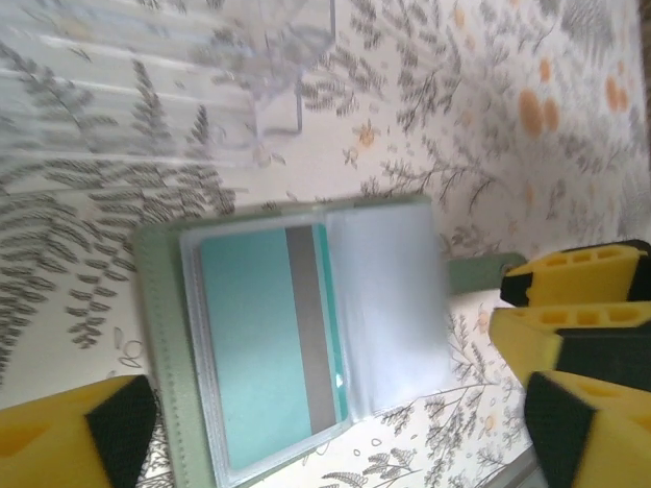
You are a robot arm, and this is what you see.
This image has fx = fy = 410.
the card holder located at x=160, y=337–the light-blue panel located at x=387, y=295 distance	11.0 cm
point x=270, y=106–point x=372, y=255 distance	8.4 cm
point x=247, y=219–point x=511, y=340 distance	12.4 cm
